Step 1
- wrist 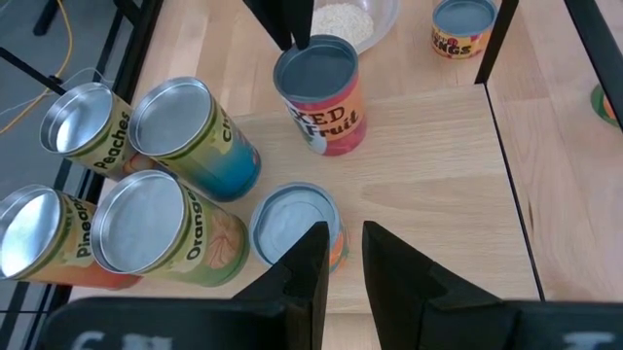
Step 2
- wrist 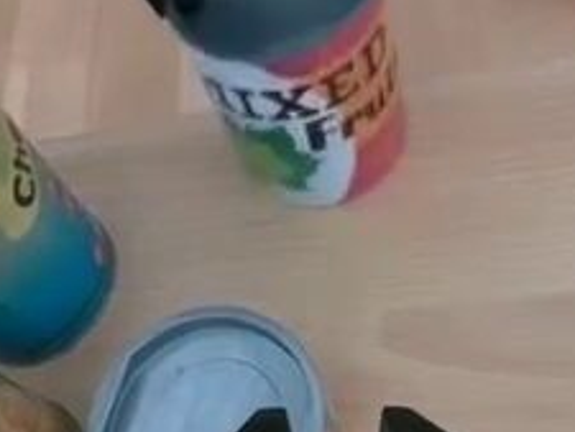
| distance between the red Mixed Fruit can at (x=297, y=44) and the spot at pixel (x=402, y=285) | 0.093 m |
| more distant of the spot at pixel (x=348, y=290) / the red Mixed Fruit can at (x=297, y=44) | the spot at pixel (x=348, y=290) |
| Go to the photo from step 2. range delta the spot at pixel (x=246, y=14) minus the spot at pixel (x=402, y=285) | -0.037 m |
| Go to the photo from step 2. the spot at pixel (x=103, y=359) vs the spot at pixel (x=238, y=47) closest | the spot at pixel (x=238, y=47) |
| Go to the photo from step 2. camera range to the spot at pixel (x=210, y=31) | 0.243 m |
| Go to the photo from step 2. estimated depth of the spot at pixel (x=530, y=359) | 0.260 m |
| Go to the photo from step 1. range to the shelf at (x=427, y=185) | 0.265 m |
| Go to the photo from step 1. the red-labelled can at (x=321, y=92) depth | 0.231 m |
